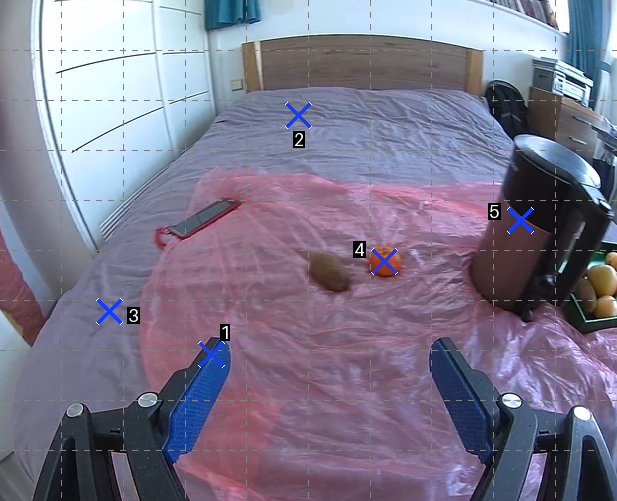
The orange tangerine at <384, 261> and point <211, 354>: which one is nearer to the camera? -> point <211, 354>
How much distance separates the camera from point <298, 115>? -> 123.9 cm
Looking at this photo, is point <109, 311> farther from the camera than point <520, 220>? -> yes
